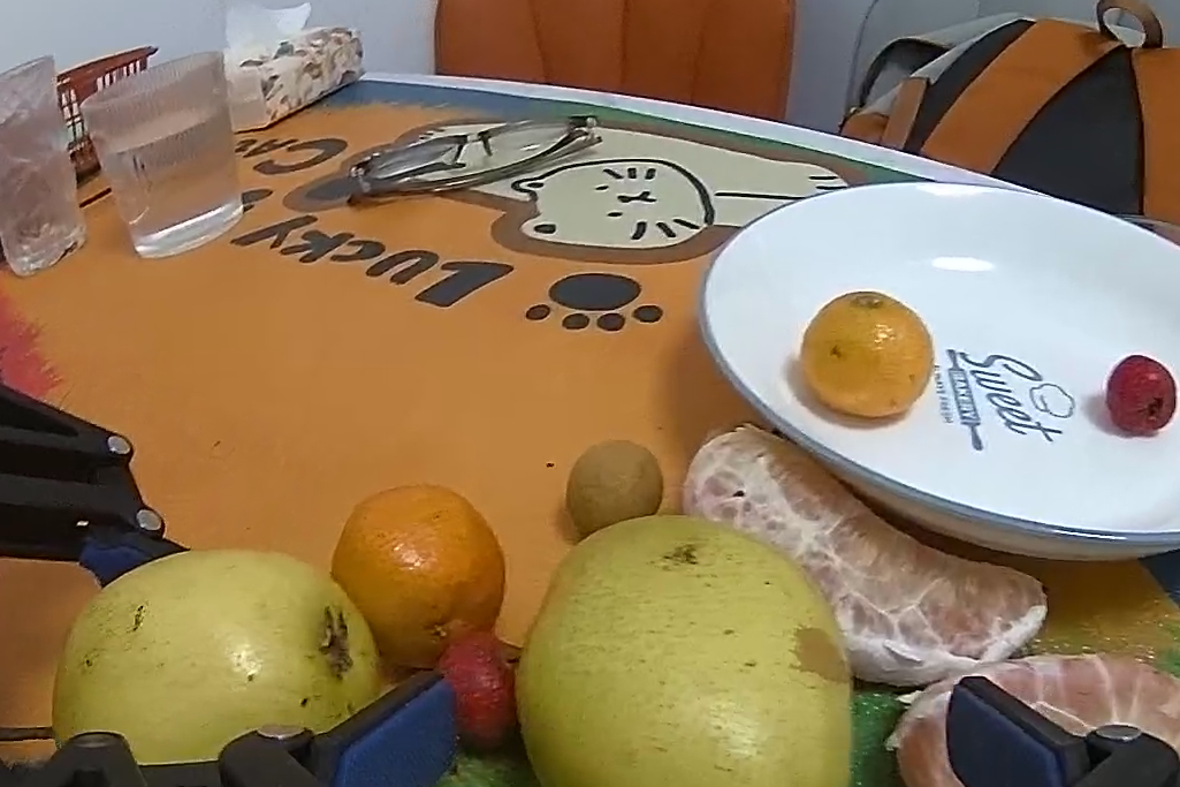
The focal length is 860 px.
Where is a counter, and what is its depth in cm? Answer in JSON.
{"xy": [252, 409], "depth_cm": 28.6}
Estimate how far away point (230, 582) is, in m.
0.14
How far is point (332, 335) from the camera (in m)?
0.32
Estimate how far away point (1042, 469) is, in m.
0.25
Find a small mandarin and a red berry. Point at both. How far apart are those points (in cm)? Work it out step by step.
Small mandarin: pixel (868, 354), depth ~ 24.4 cm
Red berry: pixel (1141, 394), depth ~ 24.7 cm
Gap across the image ~ 9.2 cm
Depth gap = 24.7 - 24.4 = 0.3 cm
Total distance = sqrt(gap across the image**2 + depth gap**2) = sqrt(9.2**2 + 0.3**2) = 9.2 cm
